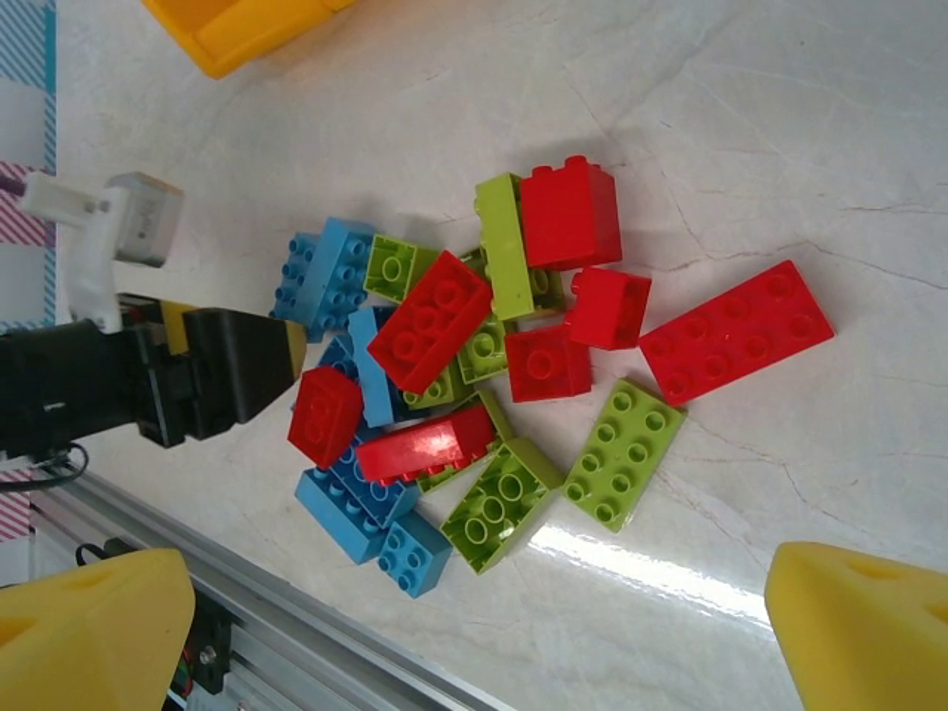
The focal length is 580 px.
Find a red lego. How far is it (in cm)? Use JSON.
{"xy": [768, 319], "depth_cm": 21.2}
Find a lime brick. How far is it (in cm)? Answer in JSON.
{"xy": [633, 433], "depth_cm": 25.2}
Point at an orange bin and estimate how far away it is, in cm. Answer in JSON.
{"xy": [225, 33], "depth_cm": 35.8}
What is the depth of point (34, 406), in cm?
25.0
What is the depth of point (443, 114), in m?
0.315
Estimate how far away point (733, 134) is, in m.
0.232
